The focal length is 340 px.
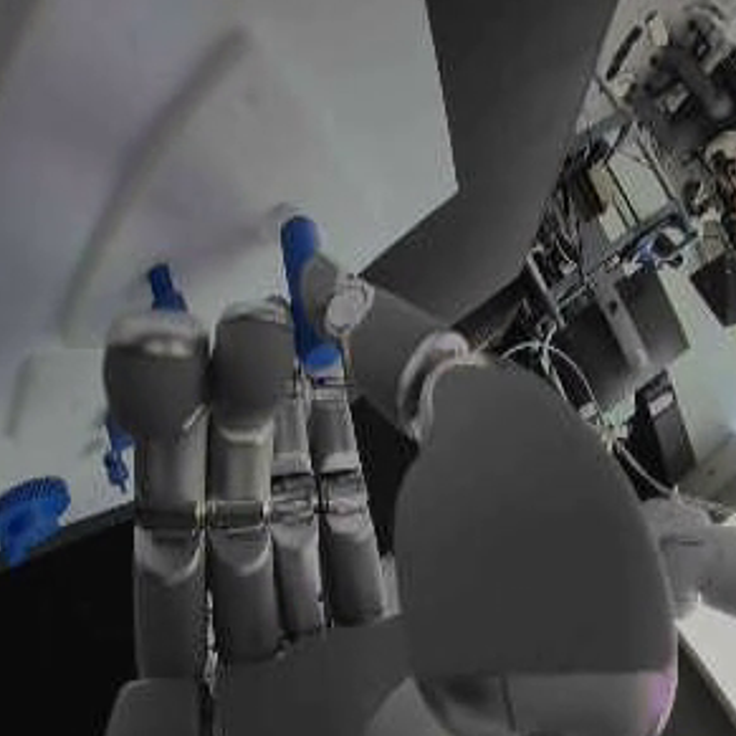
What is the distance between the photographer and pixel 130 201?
8.6 cm

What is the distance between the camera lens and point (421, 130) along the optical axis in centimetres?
14.5

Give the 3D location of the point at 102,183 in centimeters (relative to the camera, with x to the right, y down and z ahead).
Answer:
(-7.6, -4.5, 7.7)

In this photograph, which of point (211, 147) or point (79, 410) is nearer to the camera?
point (211, 147)

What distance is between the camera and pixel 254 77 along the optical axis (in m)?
0.084

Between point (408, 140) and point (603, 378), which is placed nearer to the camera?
point (408, 140)

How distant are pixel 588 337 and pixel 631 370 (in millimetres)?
192

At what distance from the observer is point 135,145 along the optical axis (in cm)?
7.6

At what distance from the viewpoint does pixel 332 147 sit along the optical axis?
12.6 centimetres

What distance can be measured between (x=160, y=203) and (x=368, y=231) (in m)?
0.122

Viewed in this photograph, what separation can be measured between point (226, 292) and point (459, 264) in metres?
0.264

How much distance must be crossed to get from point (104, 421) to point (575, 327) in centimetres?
136.2

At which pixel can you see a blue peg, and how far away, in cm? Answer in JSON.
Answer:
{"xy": [297, 254], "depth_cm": 12.7}

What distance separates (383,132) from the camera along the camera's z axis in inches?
5.30

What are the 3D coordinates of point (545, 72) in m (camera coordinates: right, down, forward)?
(0.093, -0.134, 0.149)

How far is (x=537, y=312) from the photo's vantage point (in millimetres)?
1196

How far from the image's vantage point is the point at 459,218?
25.9 cm

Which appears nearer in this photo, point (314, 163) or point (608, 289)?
point (314, 163)
